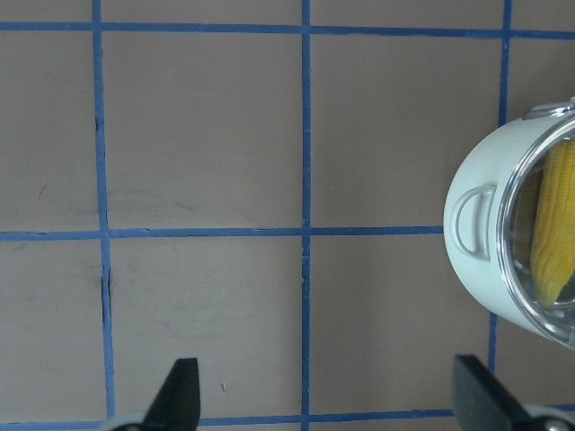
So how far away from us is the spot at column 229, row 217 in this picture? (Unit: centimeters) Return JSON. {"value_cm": 49.9}
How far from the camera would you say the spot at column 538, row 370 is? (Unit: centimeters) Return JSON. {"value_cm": 53.7}
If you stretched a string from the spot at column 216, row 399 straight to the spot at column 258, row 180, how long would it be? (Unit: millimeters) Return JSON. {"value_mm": 277}
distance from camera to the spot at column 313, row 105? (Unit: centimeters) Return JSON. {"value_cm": 49.3}
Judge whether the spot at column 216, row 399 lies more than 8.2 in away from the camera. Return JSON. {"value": true}
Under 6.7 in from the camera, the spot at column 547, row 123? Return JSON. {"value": false}
